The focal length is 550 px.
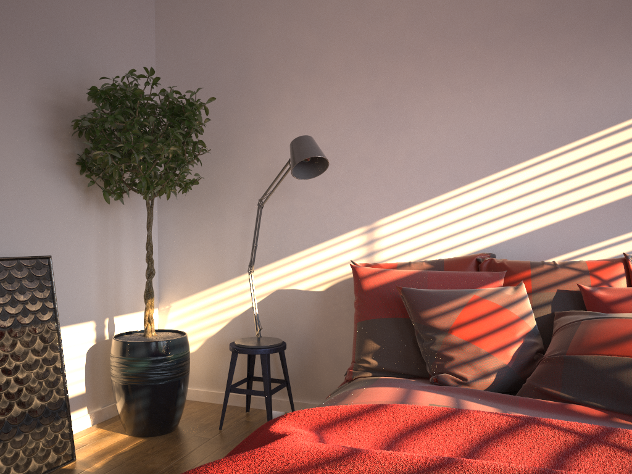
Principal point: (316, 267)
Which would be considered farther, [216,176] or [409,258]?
[216,176]

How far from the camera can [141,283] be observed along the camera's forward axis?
3604mm

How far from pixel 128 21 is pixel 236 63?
71 centimetres

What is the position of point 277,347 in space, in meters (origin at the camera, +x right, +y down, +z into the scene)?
(-0.22, 0.46, 3.11)

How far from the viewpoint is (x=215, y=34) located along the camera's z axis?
3515mm

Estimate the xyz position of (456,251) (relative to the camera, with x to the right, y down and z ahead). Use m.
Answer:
(0.78, -0.09, 3.05)

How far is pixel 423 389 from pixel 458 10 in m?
2.12

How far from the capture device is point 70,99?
301 centimetres

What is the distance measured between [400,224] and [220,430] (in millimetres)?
1573

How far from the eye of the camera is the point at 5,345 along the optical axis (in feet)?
7.96

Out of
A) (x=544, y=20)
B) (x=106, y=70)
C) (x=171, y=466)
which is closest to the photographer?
(x=171, y=466)

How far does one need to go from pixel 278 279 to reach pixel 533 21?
6.61ft

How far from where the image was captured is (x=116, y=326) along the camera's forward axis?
3392 millimetres

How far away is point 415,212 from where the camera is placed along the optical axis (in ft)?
10.2

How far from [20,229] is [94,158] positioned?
506 mm

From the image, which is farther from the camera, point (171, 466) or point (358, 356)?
point (171, 466)

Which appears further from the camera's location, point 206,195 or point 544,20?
point 206,195

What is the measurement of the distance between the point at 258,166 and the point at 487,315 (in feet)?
5.88

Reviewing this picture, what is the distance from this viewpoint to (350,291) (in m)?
3.28

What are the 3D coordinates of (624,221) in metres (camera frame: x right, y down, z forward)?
(1.55, -0.23, 2.75)

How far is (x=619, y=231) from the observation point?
2755 mm

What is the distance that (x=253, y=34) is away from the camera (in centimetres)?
342

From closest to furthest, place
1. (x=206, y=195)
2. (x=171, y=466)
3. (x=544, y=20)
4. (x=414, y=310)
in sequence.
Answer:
(x=414, y=310)
(x=171, y=466)
(x=544, y=20)
(x=206, y=195)
